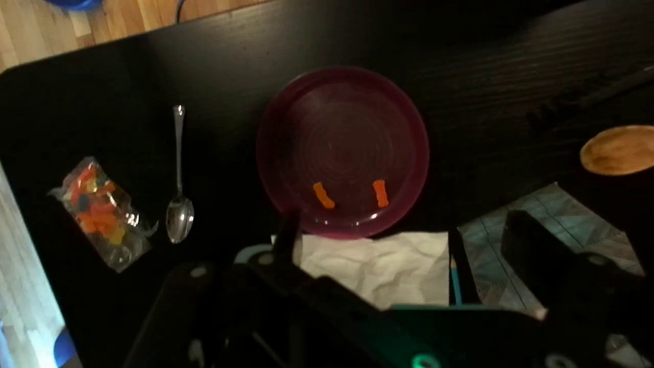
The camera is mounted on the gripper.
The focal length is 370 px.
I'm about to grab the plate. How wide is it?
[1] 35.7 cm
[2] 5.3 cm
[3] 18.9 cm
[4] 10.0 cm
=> 3
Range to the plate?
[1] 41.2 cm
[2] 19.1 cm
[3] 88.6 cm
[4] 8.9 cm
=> 1
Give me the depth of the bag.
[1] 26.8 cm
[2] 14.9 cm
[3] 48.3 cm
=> 3
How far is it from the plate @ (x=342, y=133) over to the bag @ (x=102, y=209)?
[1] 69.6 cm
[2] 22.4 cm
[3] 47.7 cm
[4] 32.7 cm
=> 4
